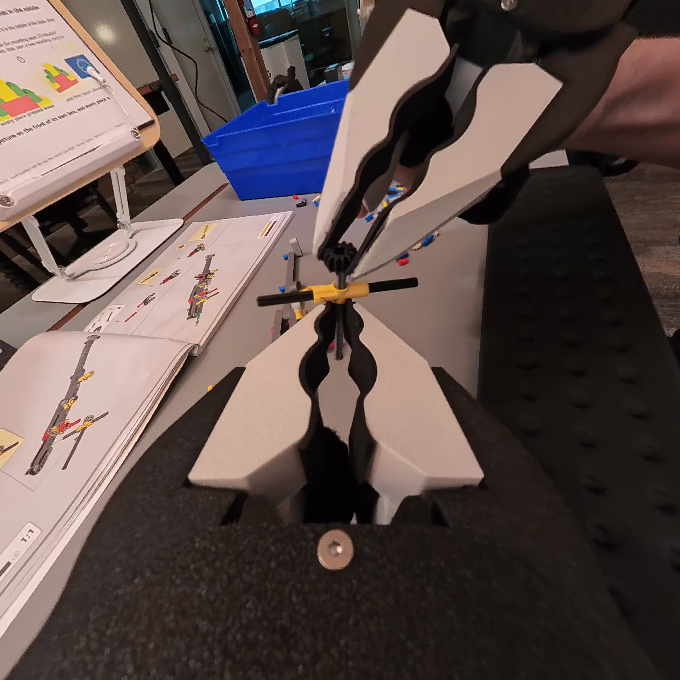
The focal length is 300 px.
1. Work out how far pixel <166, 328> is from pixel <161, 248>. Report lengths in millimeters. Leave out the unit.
237
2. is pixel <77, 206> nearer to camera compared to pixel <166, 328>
no
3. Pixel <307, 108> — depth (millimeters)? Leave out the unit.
568
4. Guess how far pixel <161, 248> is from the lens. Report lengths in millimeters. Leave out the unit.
488
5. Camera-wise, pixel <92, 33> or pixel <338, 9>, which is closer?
pixel <92, 33>
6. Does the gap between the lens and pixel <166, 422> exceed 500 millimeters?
no
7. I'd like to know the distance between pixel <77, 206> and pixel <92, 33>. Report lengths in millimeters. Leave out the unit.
2741
